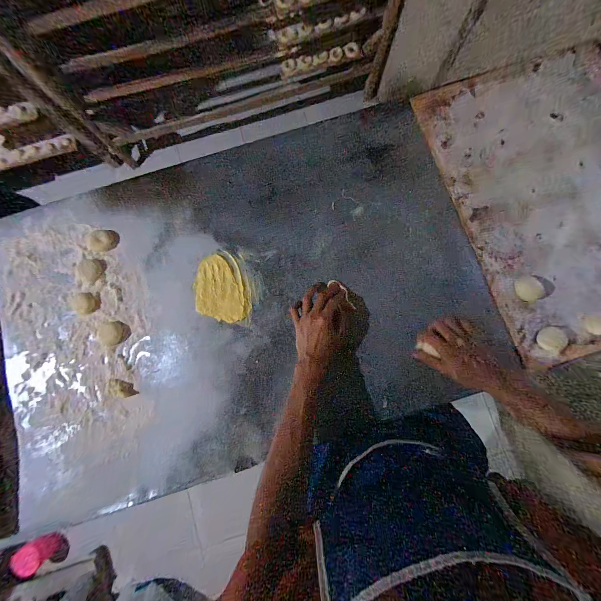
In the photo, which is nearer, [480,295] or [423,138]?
[480,295]

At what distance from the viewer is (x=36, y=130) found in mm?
1185

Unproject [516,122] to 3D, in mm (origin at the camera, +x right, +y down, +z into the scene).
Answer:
(455, -375, 537)

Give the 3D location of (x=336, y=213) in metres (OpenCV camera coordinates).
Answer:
(0.077, -0.185, 0.547)

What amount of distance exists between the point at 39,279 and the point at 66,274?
6.2cm

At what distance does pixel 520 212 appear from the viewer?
515mm

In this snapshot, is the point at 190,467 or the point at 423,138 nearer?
the point at 190,467

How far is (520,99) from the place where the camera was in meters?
0.546

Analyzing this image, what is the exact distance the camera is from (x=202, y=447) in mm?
502

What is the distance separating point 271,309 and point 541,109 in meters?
0.713

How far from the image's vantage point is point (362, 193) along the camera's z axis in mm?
544

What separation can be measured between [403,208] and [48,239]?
74.2 centimetres

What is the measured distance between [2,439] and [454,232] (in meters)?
1.024

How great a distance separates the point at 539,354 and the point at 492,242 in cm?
22.6

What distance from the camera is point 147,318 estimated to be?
0.516m

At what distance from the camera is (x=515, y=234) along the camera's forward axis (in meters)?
0.509

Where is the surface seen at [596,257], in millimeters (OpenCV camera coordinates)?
(577, -84, 500)

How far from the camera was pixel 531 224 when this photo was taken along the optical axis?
509mm

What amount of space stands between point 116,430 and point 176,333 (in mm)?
223

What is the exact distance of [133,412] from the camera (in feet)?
1.660
